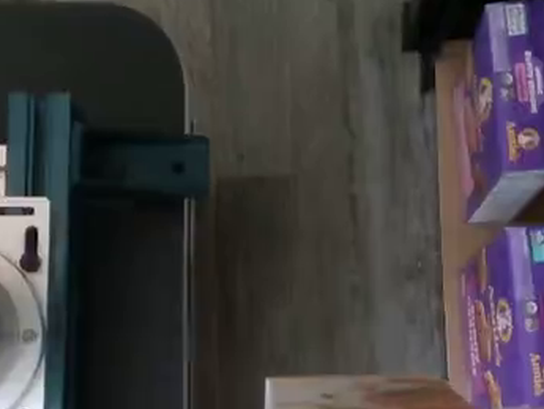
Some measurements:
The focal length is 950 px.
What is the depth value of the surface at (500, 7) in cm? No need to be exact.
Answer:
~79 cm
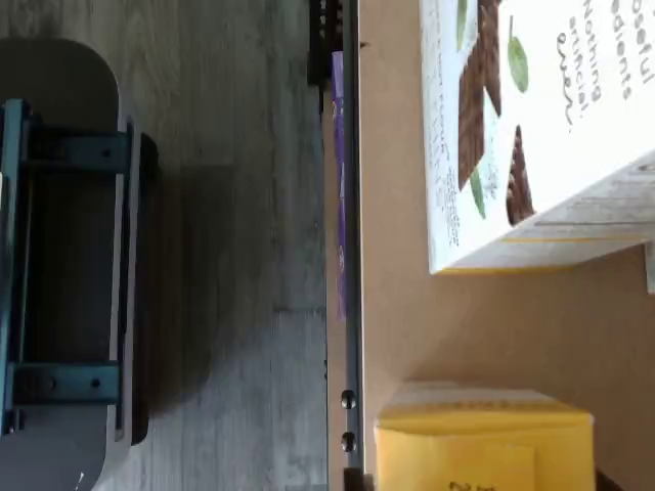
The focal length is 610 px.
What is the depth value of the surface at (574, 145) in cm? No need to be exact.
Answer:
~12 cm
